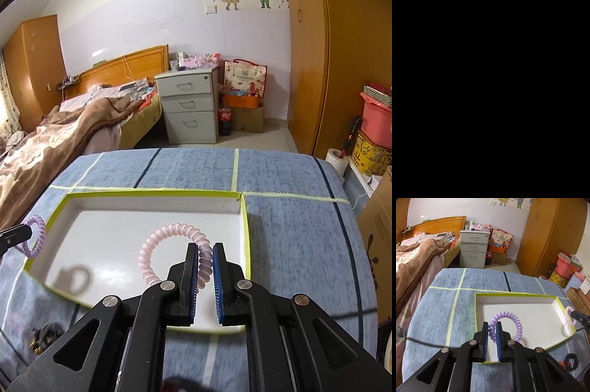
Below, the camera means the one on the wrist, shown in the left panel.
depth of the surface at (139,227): 9.1 inches.
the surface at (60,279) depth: 7.0 inches.
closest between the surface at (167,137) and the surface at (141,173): The surface at (141,173).
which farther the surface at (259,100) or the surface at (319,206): The surface at (259,100).
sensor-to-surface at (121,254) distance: 7.9 inches.
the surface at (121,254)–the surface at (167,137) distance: 55.4 inches.
